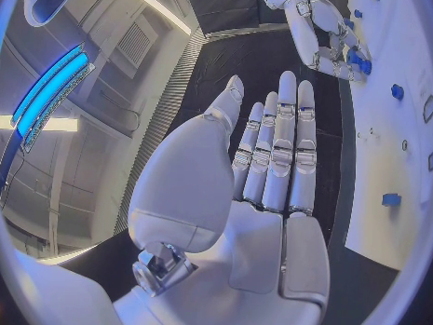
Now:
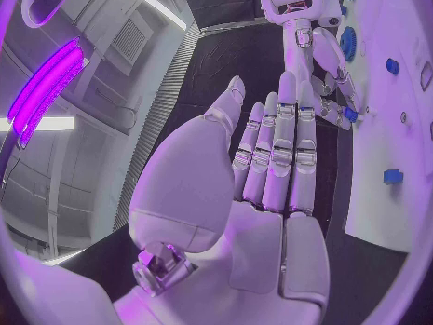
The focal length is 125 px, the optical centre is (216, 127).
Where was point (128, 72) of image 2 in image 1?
[133, 75]
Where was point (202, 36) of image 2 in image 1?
[207, 42]
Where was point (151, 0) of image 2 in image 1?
[155, 4]
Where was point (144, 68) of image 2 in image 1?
[149, 72]
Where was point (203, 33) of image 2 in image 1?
[208, 38]
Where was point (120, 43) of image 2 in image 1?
[125, 46]
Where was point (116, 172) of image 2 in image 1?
[119, 174]
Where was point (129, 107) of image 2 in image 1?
[133, 110]
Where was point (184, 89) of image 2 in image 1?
[188, 95]
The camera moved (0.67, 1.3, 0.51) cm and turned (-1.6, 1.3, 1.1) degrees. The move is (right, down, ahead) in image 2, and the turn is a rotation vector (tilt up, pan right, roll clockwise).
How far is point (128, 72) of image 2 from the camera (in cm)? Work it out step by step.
Match in image 1: (133, 75)
Lens distortion: too large to triangulate
Depth by eye ≈ 163.2 cm
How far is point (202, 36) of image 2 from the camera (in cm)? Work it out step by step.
Match in image 1: (207, 42)
Lens distortion: too large to triangulate
Depth by eye ≈ 143.1 cm
